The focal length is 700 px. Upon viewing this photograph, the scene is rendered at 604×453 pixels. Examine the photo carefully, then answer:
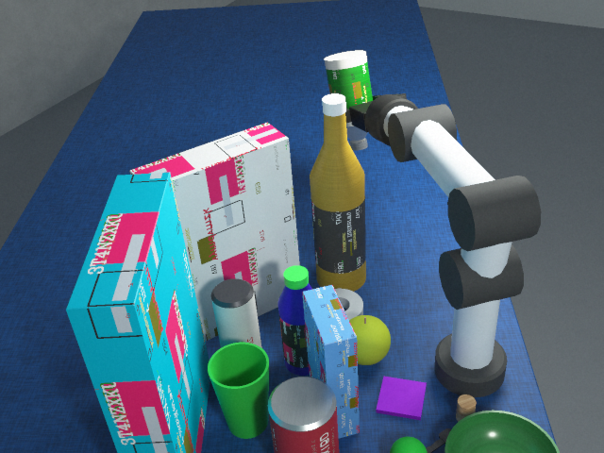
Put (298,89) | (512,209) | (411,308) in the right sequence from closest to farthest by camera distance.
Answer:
1. (512,209)
2. (411,308)
3. (298,89)

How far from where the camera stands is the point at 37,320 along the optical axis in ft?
3.431

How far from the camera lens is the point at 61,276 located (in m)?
1.125

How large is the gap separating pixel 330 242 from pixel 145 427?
406 mm

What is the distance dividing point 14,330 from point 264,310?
0.369 metres

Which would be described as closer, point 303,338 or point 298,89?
point 303,338

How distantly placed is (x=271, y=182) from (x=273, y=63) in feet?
2.983

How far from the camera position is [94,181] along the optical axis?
135.3 cm

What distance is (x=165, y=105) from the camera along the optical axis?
1602 millimetres

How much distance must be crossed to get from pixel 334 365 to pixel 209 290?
24.8 centimetres

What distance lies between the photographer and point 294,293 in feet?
2.806

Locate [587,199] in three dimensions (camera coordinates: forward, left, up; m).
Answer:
(2.552, -1.038, 0.098)

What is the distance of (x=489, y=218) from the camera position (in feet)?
2.329

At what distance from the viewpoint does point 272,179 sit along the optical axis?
910 millimetres

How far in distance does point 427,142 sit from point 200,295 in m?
0.358

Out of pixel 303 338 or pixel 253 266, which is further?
pixel 253 266

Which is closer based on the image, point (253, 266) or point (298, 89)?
point (253, 266)

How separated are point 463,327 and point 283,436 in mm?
254

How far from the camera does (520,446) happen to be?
80.6 cm

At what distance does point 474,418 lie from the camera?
2.674 ft

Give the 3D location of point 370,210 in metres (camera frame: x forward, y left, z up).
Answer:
(1.216, -0.118, 0.027)

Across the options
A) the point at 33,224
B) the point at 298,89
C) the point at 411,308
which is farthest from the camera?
the point at 298,89

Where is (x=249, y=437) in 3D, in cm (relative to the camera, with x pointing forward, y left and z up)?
(84.9, 6.3, -25.5)
